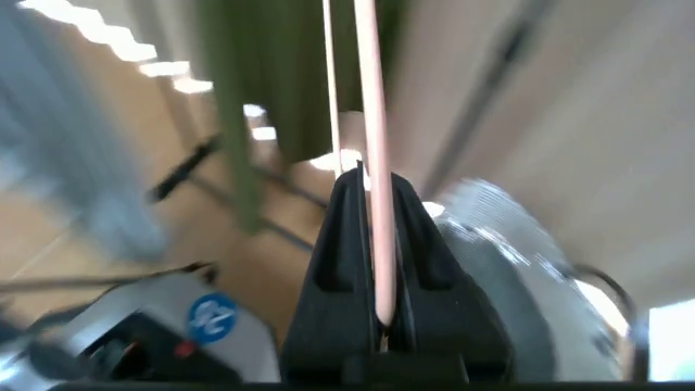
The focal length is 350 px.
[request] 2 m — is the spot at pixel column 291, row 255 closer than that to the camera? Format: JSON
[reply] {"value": true}
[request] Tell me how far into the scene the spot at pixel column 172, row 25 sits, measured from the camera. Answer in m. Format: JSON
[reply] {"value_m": 1.066}
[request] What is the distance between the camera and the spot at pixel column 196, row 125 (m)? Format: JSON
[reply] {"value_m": 1.229}
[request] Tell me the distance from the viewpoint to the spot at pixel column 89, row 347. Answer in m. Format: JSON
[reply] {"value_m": 0.670}
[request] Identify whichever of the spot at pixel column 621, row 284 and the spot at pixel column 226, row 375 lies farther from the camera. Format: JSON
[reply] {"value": "spot at pixel column 621, row 284"}
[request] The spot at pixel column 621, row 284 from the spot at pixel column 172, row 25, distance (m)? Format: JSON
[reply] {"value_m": 1.597}
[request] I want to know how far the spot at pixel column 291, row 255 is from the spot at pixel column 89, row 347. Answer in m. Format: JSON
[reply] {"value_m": 0.521}
